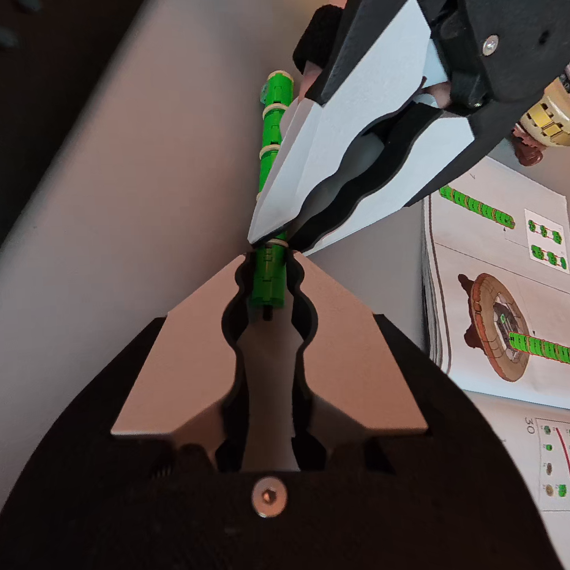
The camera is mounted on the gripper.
Looking at this photo, what's the depth of point (561,176)? [cm] Tell me briefly. About 31.2 cm from the camera.
Camera-to-point (303,469) range? [cm] Tell me briefly. The camera is 14.3 cm from point (303,469).
So how much further back is point (564,419) than point (419,81), then? [cm] Tell me briefly. 10.8 cm, approximately.
what's the real distance point (51,161) to point (419,81)
[cm] Tell me briefly. About 15.2 cm, straight-line.
does point (276,127) sit further than 9 cm away from the lens
Reply YES or NO. YES
I'd like the distance from the camera to point (346,77). [cm] Tell me briefly. About 10.5 cm.
